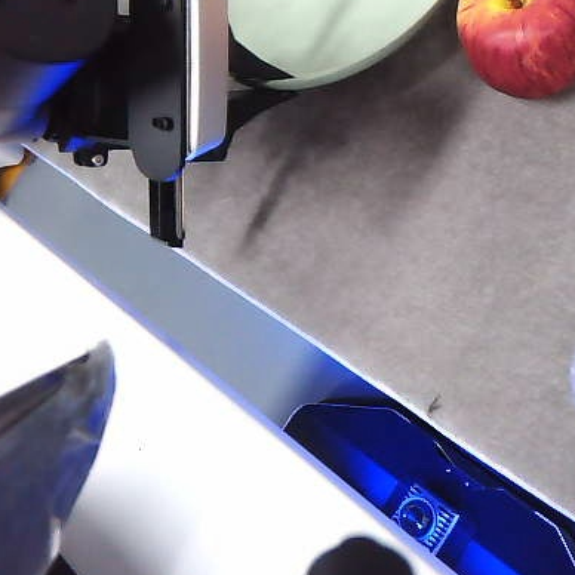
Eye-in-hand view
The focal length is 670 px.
is the gripper right of the apple No.
depth from camera for the apple
Reply in plain English. The image puts the apple at a depth of 31.3 cm.
Given the wrist camera frame, should the end effector be moved up or down to point directly at the apple? Reply in plain English. As shown by the wrist cam, the gripper reaches the apple in aim by moving up.
